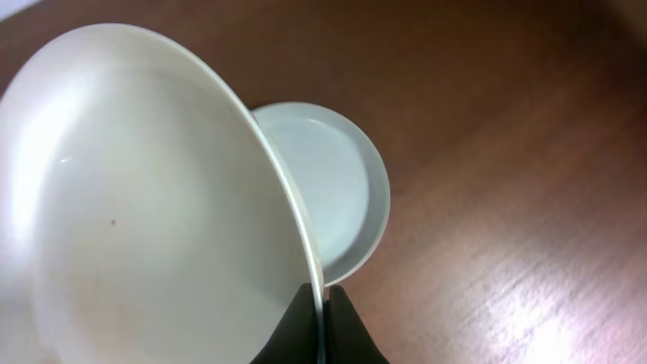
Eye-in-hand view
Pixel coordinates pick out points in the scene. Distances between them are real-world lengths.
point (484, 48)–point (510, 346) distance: 34.5 cm
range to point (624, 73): 41.3 cm
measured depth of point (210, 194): 13.6 cm
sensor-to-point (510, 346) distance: 33.1 cm
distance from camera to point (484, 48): 40.9 cm
